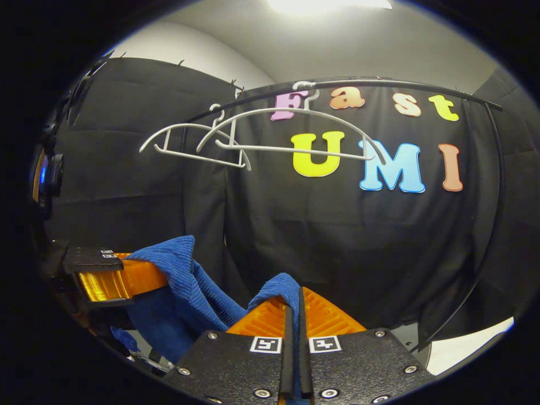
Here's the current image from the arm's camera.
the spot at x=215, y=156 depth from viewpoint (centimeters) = 113.5
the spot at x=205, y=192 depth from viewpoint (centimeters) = 106.1
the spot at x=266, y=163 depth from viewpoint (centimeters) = 107.7
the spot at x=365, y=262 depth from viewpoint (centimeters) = 76.3
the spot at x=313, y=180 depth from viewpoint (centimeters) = 92.9
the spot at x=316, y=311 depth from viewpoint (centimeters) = 9.4
